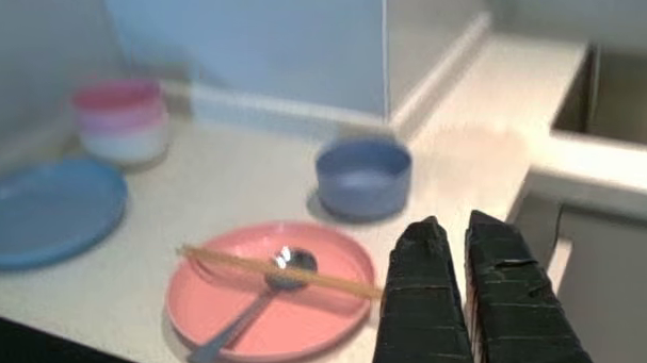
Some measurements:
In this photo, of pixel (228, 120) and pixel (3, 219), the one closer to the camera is pixel (3, 219).
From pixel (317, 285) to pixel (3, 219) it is thirty-seven centimetres.
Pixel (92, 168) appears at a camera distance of eighty-six centimetres.
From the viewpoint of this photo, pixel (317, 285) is sixty-seven centimetres away.
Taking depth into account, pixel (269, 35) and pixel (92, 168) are twenty-seven centimetres apart.
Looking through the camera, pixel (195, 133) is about ninety-nine centimetres away.
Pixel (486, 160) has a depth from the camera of eighty-eight centimetres.
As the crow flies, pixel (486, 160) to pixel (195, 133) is thirty-nine centimetres.
